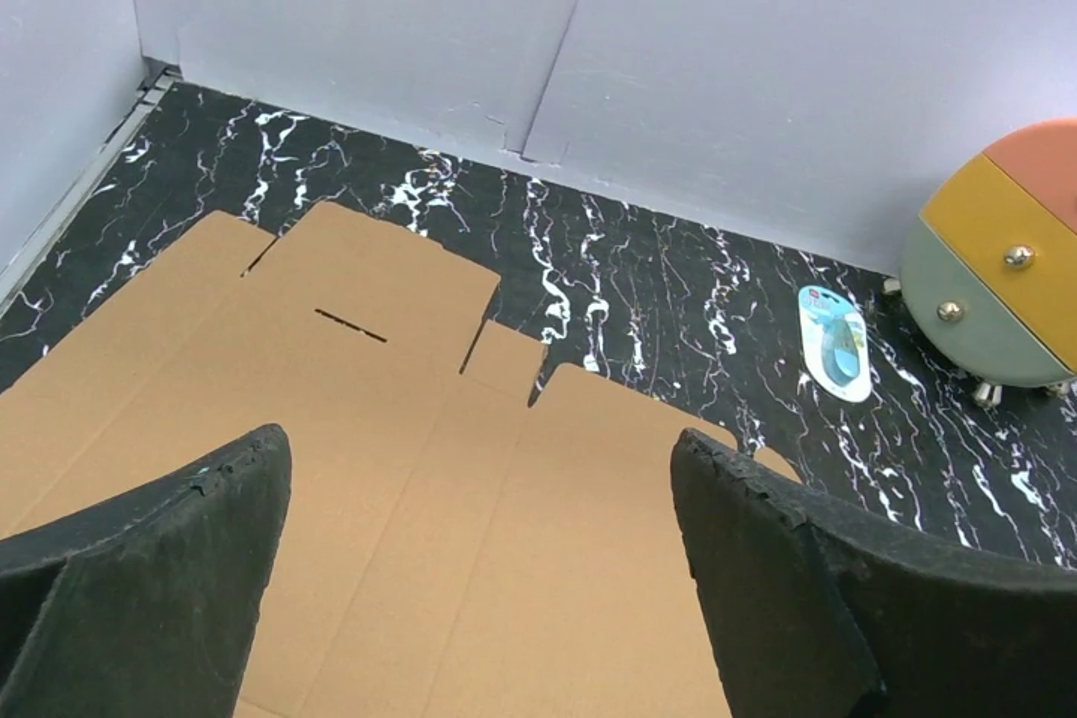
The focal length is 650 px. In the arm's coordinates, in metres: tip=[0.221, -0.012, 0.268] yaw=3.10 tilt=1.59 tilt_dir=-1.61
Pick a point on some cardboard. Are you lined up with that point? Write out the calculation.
Cardboard: pixel (467, 509)
Spot straight below the gripper: (344, 707)
Offset right in the image: about 0.062 m
Offset up in the image: about 0.124 m
Image right, in the arm's axes = (cos(yaw), sin(yaw)) = (cos(3.10), sin(3.10)) = (-0.999, 0.042)
Image up, in the arm's axes = (-sin(yaw), cos(yaw)) = (-0.042, -0.999)
Move = offset right * image right + offset up * image up = 0.062 * (-0.999, 0.042) + 0.124 * (-0.042, -0.999) = (-0.067, -0.121) m
Target = tip + move = (0.221, -0.012) + (-0.067, -0.121) = (0.154, -0.133) m
Distance to move = sqrt((-0.067)^2 + (-0.121)^2) = 0.138 m
Lined up (within 0.02 m)? 0.138 >= 0.02, so no
